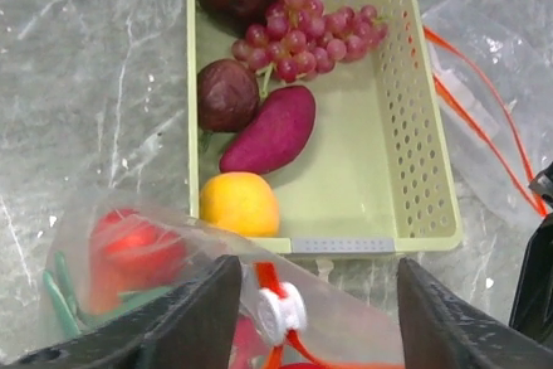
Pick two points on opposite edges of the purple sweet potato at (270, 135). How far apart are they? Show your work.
Physical size ~ 4.4 cm
Edges: (253, 121), (296, 156)
Apparent size = sqrt((296 - 253)**2 + (156 - 121)**2) = 55 px
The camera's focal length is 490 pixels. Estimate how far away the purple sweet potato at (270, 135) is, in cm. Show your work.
Distance from the camera = focal length * physical size / apparent size = 490 * 4.4 / 55 = 39.2 cm
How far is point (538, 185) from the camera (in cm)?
22.6
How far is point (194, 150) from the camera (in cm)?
32.4
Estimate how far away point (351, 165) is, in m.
0.47
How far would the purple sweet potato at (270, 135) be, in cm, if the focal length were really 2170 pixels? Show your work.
Distance from the camera = focal length * physical size / apparent size = 2170 * 4.4 / 55 = 173.6 cm
